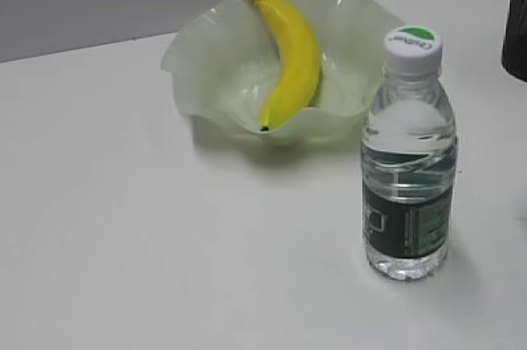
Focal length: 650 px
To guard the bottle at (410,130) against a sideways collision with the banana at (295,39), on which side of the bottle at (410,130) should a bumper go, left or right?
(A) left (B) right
(A) left
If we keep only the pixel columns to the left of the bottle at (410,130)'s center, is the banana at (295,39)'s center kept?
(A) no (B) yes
(B) yes
